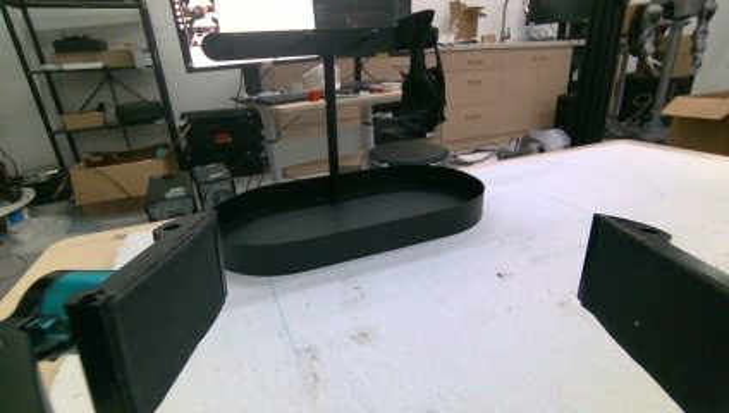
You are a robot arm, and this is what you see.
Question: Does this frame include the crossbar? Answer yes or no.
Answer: yes

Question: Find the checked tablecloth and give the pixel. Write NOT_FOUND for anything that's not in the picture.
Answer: NOT_FOUND

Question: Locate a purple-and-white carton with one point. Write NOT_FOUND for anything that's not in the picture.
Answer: NOT_FOUND

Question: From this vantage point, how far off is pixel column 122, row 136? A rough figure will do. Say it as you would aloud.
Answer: two hundred seventy-nine centimetres

